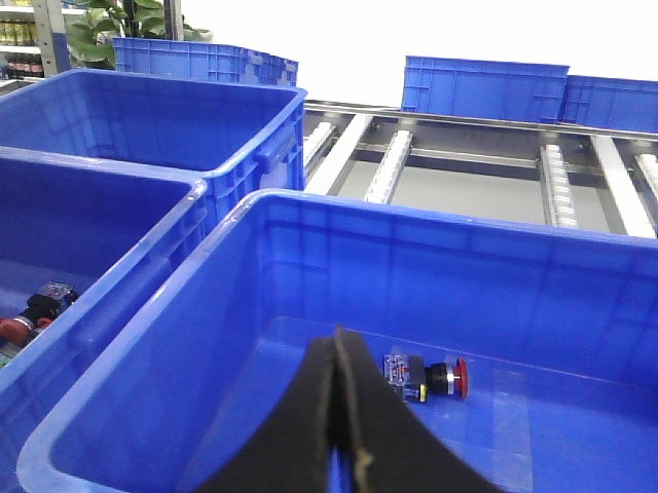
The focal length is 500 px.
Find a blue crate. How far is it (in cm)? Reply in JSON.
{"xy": [442, 86], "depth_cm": 143.6}
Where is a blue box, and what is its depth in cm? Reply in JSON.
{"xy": [97, 230], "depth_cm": 59.3}
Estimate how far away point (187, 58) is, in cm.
160.7
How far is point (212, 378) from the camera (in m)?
0.449
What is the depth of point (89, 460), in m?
0.298
